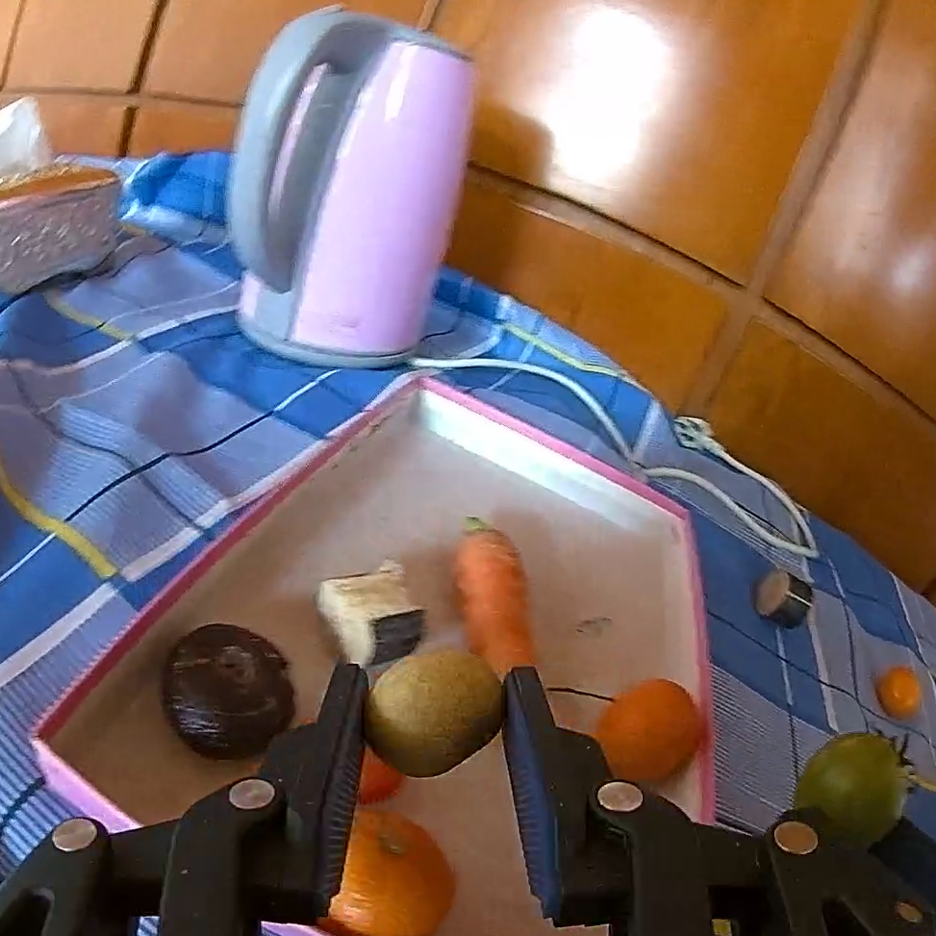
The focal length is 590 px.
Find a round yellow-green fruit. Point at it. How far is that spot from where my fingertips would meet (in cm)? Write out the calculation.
Where the fingertips would meet: pixel (430, 679), depth ≈ 13.1 cm
Round yellow-green fruit: pixel (439, 704), depth ≈ 10.4 cm
Ahead = object depth - fingertip depth = 10.4 - 13.1 = -2.7 cm
Right of the fingertips ≈ 0.2 cm
Down from the fingertips ≈ -0.2 cm
Total distance = √(ahead² + right² + down²) = √((-2.7)² + 0.2² + (-0.2)²) = 2.7 cm
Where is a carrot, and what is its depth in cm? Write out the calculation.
Position in the image: (487, 566)
Opposite edges: (460, 603), (528, 588)
Size in the image = √((528 - 460)² + (603 - 588)²) = 70 px
Actual size ≈ 2.7 cm
Distance from the camera = focal length × actual size / size in the image = 590 × 2.7 / 70 = 22.8 cm
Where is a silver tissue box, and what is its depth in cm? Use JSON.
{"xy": [12, 231], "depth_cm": 31.0}
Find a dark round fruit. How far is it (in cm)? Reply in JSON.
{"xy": [225, 678], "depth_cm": 15.5}
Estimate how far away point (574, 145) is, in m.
0.449
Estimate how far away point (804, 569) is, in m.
0.408
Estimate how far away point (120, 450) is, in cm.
24.2
